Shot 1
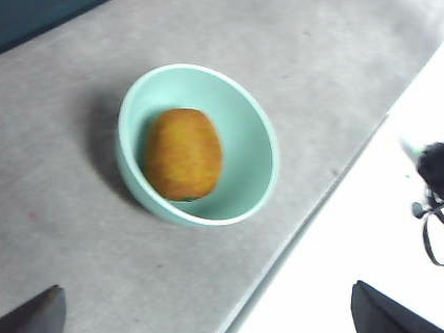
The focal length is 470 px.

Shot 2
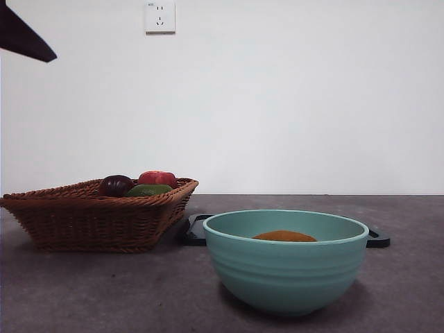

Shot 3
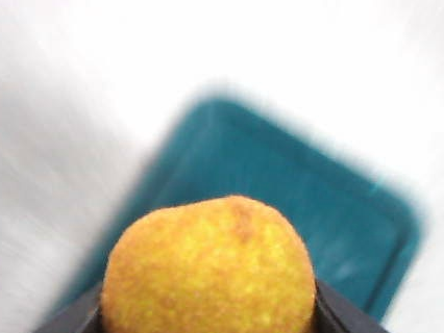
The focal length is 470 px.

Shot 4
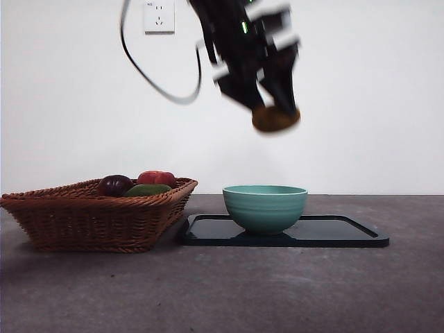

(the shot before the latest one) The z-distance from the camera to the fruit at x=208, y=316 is 3.6 inches.
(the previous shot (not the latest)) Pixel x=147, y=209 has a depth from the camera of 11.4 inches.
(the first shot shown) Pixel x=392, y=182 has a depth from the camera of 19.4 inches.
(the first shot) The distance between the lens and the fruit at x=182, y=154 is 12.8 inches.
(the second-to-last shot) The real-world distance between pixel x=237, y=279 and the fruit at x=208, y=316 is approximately 0.4 inches.
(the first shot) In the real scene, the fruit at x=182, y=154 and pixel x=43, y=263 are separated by 4.5 inches, point to point.
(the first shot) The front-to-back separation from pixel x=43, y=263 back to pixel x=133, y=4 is 4.6 inches.
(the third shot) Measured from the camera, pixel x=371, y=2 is 13.6 inches away.
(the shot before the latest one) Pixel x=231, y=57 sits 12.9 inches from the camera.
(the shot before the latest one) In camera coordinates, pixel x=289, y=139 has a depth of 12.2 inches.
